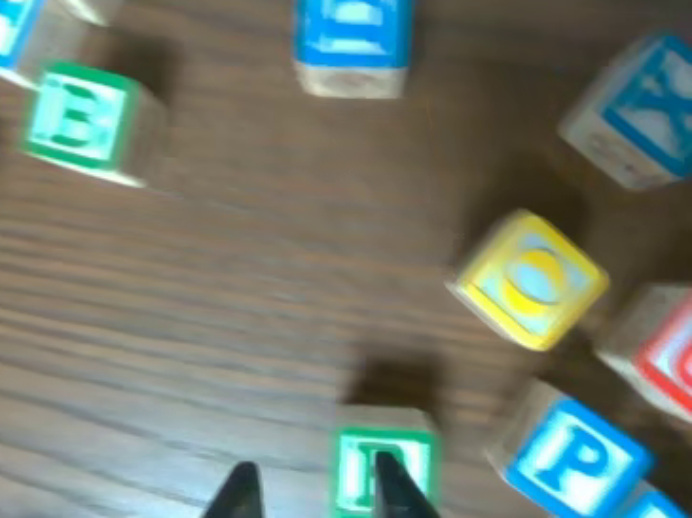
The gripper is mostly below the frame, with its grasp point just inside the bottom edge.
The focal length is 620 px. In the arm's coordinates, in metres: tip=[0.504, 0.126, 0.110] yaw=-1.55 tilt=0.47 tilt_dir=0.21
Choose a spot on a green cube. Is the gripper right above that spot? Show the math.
Green cube: at (378, 429)
Going straight down, the gripper lands at: (332, 395)
Offset right in the picture ≈ 0.014 m
Offset up in the picture ≈ -0.005 m
Picture right, in the arm's axes = (cos(yaw), sin(yaw)) = (cos(-1.55), sin(-1.55)) = (0.021, -1.000)
Picture up, in the arm's axes = (-sin(yaw), cos(yaw)) = (1.000, 0.021)
Move = offset right * picture right + offset up * picture up = 0.014 * (0.021, -1.000) + (-0.005) * (1.000, 0.021) = (-0.005, -0.014) m
Goal = tip + move = (0.504, 0.126) + (-0.005, -0.014) = (0.499, 0.112) m
Distance to move = sqrt((-0.005)^2 + (-0.014)^2) = 0.015 m
Lined up (within 0.02 m)? 0.015 < 0.02, so yes
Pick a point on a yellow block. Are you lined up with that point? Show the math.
Yellow block: at (529, 283)
Going straight down, the gripper lands at: (332, 395)
Offset right in the picture ≈ 0.057 m
Offset up in the picture ≈ 0.038 m
Picture right, in the arm's axes = (cos(yaw), sin(yaw)) = (cos(-1.55), sin(-1.55)) = (0.021, -1.000)
Picture up, in the arm's axes = (-sin(yaw), cos(yaw)) = (1.000, 0.021)
Move = offset right * picture right + offset up * picture up = 0.057 * (0.021, -1.000) + 0.038 * (1.000, 0.021) = (0.039, -0.056) m
Goal = tip + move = (0.504, 0.126) + (0.039, -0.056) = (0.543, 0.070) m
Distance to move = sqrt(0.039^2 + (-0.056)^2) = 0.068 m
Lined up (within 0.02 m)? 0.068 >= 0.02, so no
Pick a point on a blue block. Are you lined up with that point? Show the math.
Blue block: at (581, 463)
Going straight down, the gripper lands at: (332, 395)
Offset right in the picture ≈ 0.072 m
Offset up in the picture ≈ -0.012 m
Picture right, in the arm's axes = (cos(yaw), sin(yaw)) = (cos(-1.55), sin(-1.55)) = (0.021, -1.000)
Picture up, in the arm's axes = (-sin(yaw), cos(yaw)) = (1.000, 0.021)
Move = offset right * picture right + offset up * picture up = 0.072 * (0.021, -1.000) + (-0.012) * (1.000, 0.021) = (-0.010, -0.072) m
Goal = tip + move = (0.504, 0.126) + (-0.010, -0.072) = (0.494, 0.054) m
Distance to move = sqrt((-0.010)^2 + (-0.072)^2) = 0.073 m
Lined up (within 0.02 m)? 0.073 >= 0.02, so no
